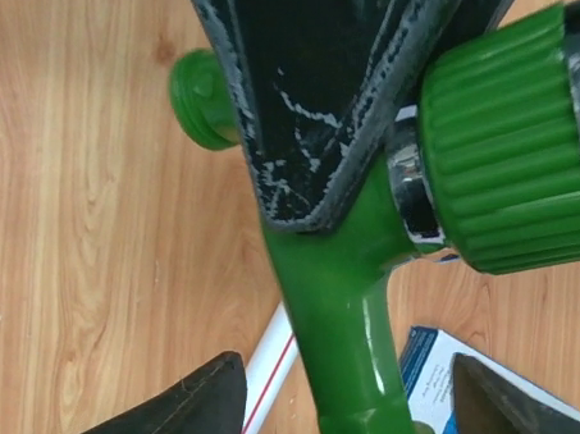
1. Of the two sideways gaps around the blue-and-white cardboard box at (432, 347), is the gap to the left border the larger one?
yes
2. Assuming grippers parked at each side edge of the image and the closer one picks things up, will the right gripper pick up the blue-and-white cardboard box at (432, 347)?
yes
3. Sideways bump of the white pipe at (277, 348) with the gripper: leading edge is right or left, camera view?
left
